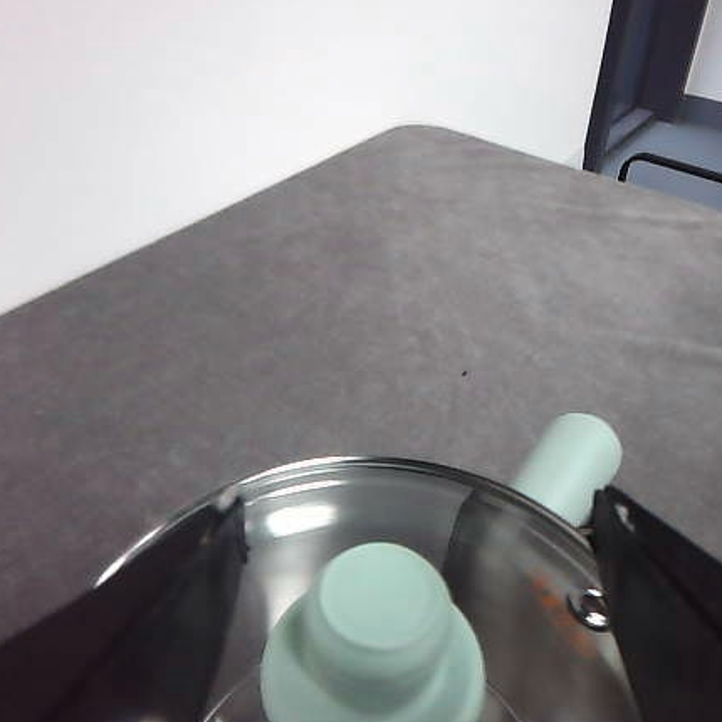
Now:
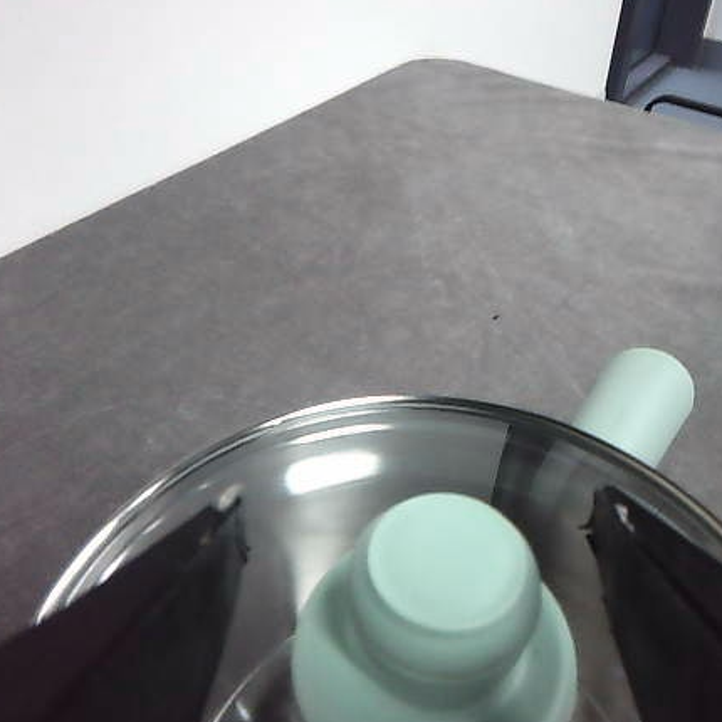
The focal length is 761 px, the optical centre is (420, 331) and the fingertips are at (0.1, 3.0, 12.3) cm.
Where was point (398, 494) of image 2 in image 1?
[350, 542]
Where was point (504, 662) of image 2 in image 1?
[422, 673]
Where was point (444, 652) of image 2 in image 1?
[374, 665]
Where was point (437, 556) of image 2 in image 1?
[373, 592]
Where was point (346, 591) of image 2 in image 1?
[304, 619]
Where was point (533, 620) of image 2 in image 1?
[445, 641]
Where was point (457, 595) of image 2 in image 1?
[386, 621]
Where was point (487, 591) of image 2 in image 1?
[410, 618]
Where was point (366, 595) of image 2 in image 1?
[318, 621]
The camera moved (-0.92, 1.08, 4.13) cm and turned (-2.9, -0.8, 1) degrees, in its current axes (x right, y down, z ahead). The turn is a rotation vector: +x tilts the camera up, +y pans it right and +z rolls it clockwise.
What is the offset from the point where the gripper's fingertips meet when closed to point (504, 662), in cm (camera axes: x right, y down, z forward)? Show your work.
In image 1: (422, 673)
Lens distortion: small
With the camera's turn undone = (422, 673) rotated by (2.9, 0.8, -1) degrees = (438, 628)
Parallax in x = 438 - 504 = -66 px
Pixels from centre = 438 - 420 = 18 px
Depth = (focal length * move right - pixels from centre * move ahead) / parallax = (761 * (-0.92) - 18 * 4.13) / (-66) = (-700.12 - 74.34) / (-66) = -774.46 / (-66) = 11.7 cm
Right of the camera = (x - centre x) * depth / focal length = (504 - 420) * 11.7 / 761 = 1.3 cm
Down from the camera = (y - centre y) * depth / focal length = (662 - 331) * 11.7 / 761 = 5.1 cm
Offset = (right, down, depth) - fingertips = (1.3, 5.1, 11.7) - (0.1, 3.0, 12.3) = (1.2, 2.1, -0.6) cm
Between the fingers? maybe
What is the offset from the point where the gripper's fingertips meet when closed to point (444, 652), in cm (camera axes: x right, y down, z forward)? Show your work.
In image 1: (374, 665)
Lens distortion: small
With the camera's turn undone = (374, 665) rotated by (2.9, 0.8, -1) degrees = (391, 620)
Parallax in x = 391 - 444 = -53 px
Pixels from centre = 391 - 420 = -29 px
Depth = (focal length * move right - pixels from centre * move ahead) / parallax = (761 * (-0.92) - (-29) * 4.13) / (-53) = (-700.12 - (-119.77)) / (-53) = -580.35 / (-53) = 11.0 cm
Right of the camera = (x - centre x) * depth / focal length = (444 - 420) * 11.0 / 761 = 0.3 cm
Down from the camera = (y - centre y) * depth / focal length = (652 - 331) * 11.0 / 761 = 4.6 cm
Offset = (right, down, depth) - fingertips = (0.3, 4.6, 11.0) - (0.1, 3.0, 12.3) = (0.2, 1.6, -1.3) cm
Between the fingers? maybe
